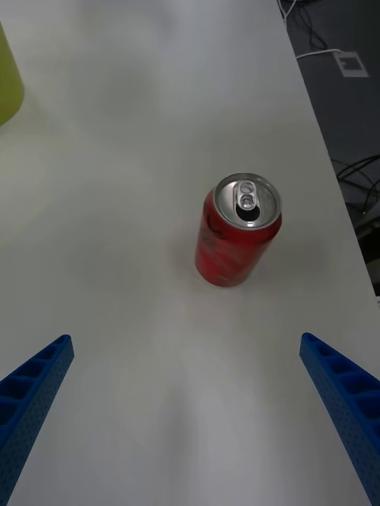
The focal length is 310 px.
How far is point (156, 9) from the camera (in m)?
0.573
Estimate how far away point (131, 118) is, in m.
0.449
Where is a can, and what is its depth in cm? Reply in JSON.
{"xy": [237, 222], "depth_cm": 24.2}
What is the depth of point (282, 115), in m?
0.468
